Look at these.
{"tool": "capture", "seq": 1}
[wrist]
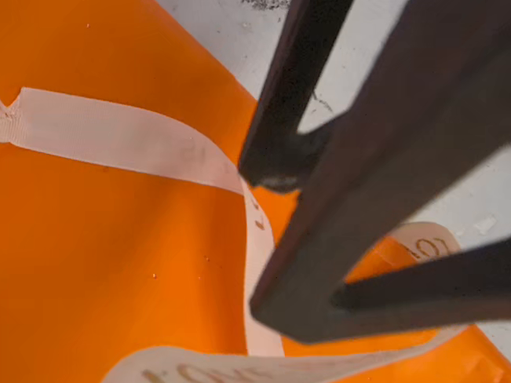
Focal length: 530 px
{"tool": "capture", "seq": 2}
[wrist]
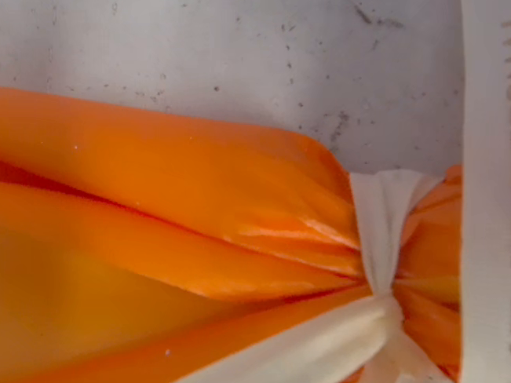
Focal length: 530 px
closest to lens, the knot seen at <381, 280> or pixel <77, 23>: the knot seen at <381, 280>
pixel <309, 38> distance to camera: 0.187 metres
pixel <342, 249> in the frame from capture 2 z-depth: 0.145 metres
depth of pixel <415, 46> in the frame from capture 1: 0.072 metres
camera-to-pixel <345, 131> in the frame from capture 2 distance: 0.185 metres
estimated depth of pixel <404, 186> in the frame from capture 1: 0.077 metres
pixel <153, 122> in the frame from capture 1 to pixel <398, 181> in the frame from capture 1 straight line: 0.166 metres
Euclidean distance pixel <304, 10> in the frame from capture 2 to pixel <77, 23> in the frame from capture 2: 0.087 metres
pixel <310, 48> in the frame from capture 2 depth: 0.187 metres
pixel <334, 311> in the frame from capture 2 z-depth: 0.140 metres
